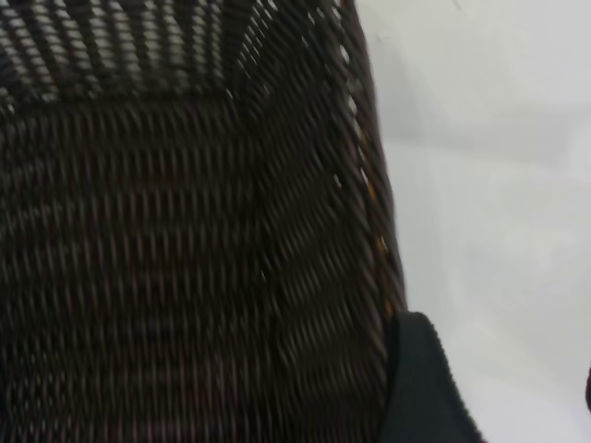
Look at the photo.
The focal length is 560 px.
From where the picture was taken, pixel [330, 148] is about 0.23 meters away.
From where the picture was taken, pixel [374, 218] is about 0.21 meters away.
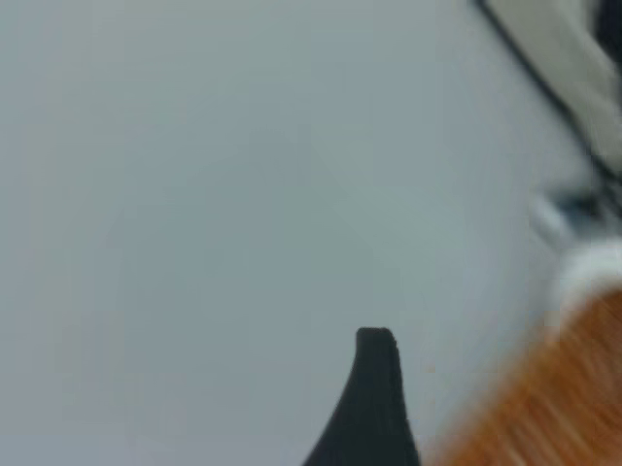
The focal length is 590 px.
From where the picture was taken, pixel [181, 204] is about 0.55 meters away.
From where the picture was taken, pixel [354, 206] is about 0.66 meters away.
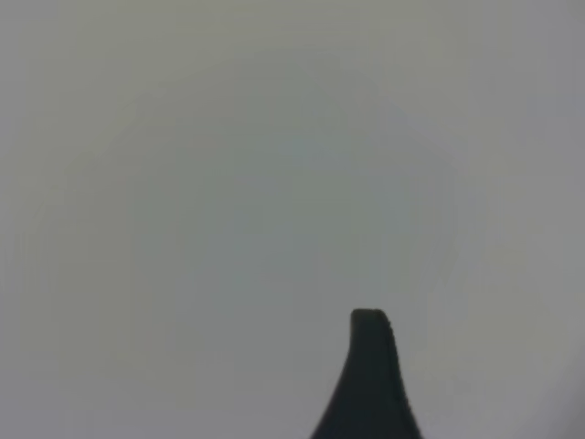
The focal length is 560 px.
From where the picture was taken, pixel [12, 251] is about 0.35 meters away.
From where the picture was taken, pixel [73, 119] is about 0.35 meters away.
